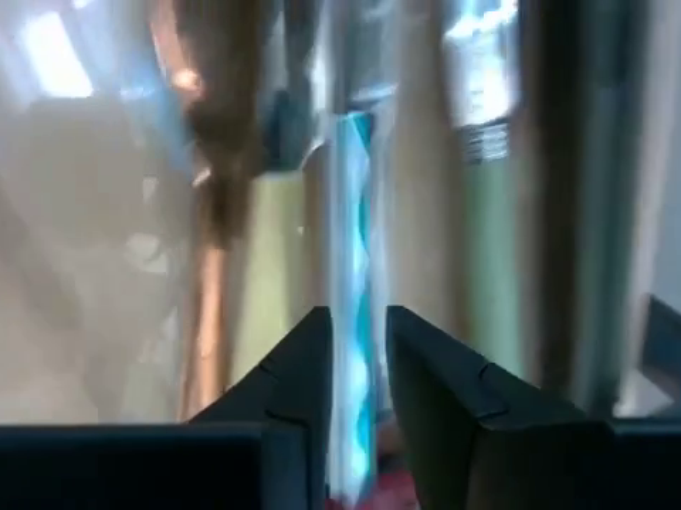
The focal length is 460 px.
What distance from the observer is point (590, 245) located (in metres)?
0.138

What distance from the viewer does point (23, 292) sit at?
0.119 meters

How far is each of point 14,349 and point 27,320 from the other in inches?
0.42

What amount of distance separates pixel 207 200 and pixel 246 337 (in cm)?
3.8

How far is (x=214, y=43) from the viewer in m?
0.099

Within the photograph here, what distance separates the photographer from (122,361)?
13.6 cm

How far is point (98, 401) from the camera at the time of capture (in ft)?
0.459

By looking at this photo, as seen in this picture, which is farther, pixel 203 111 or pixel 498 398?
pixel 203 111

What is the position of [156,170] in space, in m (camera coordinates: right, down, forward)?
(-0.045, -0.021, 0.110)

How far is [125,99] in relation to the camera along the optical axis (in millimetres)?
105

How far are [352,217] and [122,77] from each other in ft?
0.203

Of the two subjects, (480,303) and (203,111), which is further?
(480,303)

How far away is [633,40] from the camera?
0.375 feet

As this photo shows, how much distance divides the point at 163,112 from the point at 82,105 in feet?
0.062

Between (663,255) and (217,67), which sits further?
(663,255)

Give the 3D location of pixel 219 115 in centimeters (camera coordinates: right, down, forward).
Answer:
(-2.8, -3.2, 10.5)

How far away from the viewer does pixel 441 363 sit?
0.077 metres
